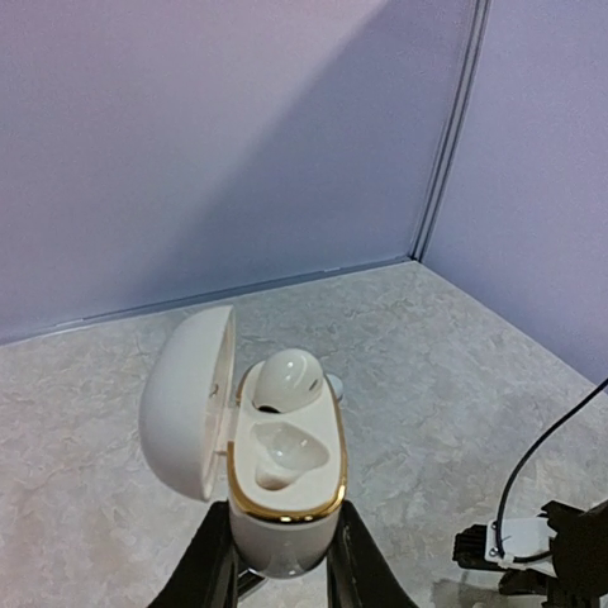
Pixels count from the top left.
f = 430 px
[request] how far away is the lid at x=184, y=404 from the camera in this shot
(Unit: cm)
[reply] 7.4 centimetres
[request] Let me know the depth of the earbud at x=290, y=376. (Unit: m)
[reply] 0.091 metres
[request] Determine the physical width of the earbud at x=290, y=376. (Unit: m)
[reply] 0.013 metres
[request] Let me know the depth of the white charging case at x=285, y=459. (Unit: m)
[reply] 0.078 metres
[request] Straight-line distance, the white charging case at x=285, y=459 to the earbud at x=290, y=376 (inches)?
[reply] 0.7 inches
